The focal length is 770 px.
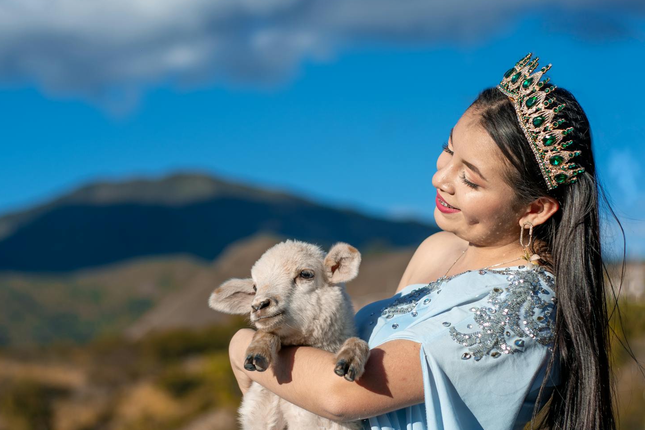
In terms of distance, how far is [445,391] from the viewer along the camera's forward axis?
263 cm

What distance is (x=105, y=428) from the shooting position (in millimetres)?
36604

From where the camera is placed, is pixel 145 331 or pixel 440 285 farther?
pixel 145 331

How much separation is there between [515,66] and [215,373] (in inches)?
1324

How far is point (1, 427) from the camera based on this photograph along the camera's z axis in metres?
35.7

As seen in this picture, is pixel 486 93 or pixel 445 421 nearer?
pixel 445 421

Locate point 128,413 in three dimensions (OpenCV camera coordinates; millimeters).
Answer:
(-9341, 9588, 37263)

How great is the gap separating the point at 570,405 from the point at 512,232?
2.32 ft

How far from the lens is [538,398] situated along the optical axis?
2.83 m

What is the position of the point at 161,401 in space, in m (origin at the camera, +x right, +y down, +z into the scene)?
(-7.52, 8.76, 36.16)

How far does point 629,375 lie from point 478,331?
26472 mm

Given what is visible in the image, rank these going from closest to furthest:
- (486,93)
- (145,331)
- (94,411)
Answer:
(486,93)
(94,411)
(145,331)

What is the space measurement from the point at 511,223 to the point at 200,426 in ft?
89.5

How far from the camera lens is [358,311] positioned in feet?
11.0

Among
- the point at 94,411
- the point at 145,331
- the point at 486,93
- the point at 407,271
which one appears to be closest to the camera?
the point at 486,93

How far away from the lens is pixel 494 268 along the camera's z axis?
2977mm

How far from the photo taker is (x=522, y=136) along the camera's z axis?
287 cm

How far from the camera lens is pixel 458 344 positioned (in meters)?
2.65

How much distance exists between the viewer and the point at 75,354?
49.7 metres

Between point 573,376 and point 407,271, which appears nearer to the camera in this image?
point 573,376

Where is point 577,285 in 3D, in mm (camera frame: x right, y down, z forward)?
(943, 262, 2796)

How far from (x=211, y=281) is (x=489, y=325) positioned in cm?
5876

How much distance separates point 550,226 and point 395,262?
4268 cm
